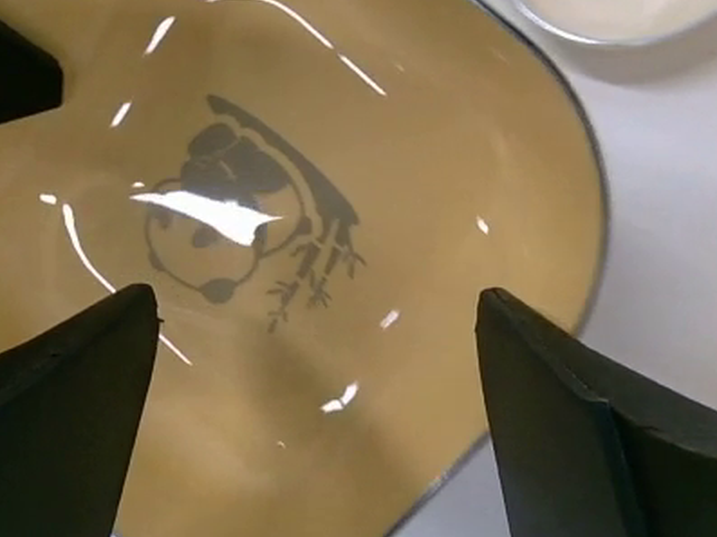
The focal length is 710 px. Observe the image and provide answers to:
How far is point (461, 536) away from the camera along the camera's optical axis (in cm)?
27.1

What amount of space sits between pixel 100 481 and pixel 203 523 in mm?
56

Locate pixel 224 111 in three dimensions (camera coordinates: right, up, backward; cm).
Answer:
(-3.4, 4.0, -17.7)

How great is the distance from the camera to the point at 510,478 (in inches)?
4.84

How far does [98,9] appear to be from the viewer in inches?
6.47

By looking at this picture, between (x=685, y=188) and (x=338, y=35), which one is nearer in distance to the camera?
(x=338, y=35)

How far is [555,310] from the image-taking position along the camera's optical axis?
5.69 inches

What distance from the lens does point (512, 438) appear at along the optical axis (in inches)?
4.81

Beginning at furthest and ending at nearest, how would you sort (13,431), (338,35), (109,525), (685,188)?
1. (685,188)
2. (338,35)
3. (109,525)
4. (13,431)

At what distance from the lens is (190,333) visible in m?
0.185

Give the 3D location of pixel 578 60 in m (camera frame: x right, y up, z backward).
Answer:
(0.090, 0.085, -0.284)

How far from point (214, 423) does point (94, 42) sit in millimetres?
99

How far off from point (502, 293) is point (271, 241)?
0.216 feet

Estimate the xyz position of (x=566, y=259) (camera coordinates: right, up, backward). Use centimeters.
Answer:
(4.2, 0.2, -14.4)

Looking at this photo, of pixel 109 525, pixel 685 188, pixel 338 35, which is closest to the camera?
pixel 109 525

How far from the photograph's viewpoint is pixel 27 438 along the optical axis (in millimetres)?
91

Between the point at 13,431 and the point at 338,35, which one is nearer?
the point at 13,431

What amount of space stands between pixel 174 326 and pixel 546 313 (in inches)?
3.77

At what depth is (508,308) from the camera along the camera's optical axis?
128mm

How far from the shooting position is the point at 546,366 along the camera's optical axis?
10.1cm

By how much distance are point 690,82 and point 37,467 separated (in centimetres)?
26.4

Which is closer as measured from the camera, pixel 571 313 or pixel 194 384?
pixel 571 313

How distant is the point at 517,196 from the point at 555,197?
1.0 cm
